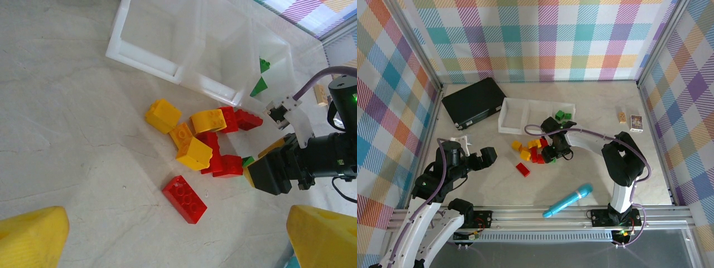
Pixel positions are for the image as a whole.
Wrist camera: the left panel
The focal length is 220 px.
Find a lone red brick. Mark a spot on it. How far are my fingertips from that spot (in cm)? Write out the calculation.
Where the fingertips would meet: at (177, 217), depth ≈ 9.3 cm
Lone red brick: at (185, 199), depth ≈ 31.0 cm
Forward = object depth − fingertip depth = 31.0 − 9.3 = 21.7 cm
Right of the fingertips ≈ 1.3 cm
Down from the fingertips ≈ 5.6 cm
Straight-line distance = √(forward² + right² + down²) = √(21.7² + 1.3² + 5.6²) = 22.4 cm
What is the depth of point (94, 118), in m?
0.30
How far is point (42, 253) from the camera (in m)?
0.08
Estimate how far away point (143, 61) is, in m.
0.32
